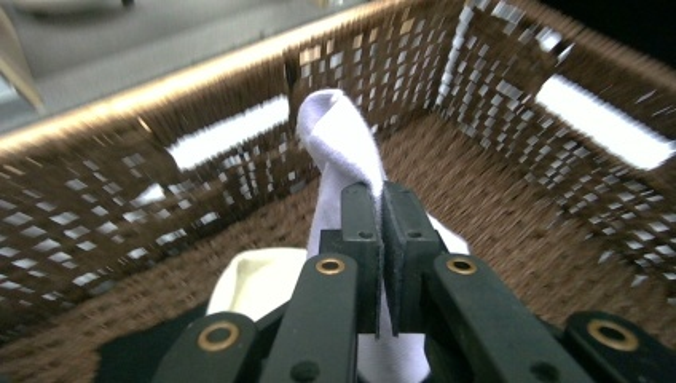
> Could you estimate how far the spot at pixel (x=514, y=101) is from the camera in centimeters? Reply in plain English.
The camera is separated from the spot at pixel (x=514, y=101) by 25.5 centimetres.
> Please determine how far apart the spot at pixel (x=123, y=134) and the spot at pixel (x=219, y=102) are. Measure in centimeters. Reply in plain English.
Measured point to point, the spot at pixel (x=123, y=134) and the spot at pixel (x=219, y=102) are 5.0 centimetres apart.
> Could you estimate how far the spot at pixel (x=219, y=102) is from the camera in centimeters? Reply in plain English.
The spot at pixel (x=219, y=102) sits 18.9 centimetres from the camera.
> Which object, the spot at pixel (x=77, y=75) or the spot at pixel (x=239, y=104), has more distance to the camera? Reply in plain English.
Of the spot at pixel (x=77, y=75) and the spot at pixel (x=239, y=104), the camera is farther from the spot at pixel (x=77, y=75).
> Need the closer of the spot at pixel (x=498, y=51) and the spot at pixel (x=123, y=134) to the camera. Reply in plain English.
Measured from the camera, the closer of the spot at pixel (x=498, y=51) and the spot at pixel (x=123, y=134) is the spot at pixel (x=123, y=134).
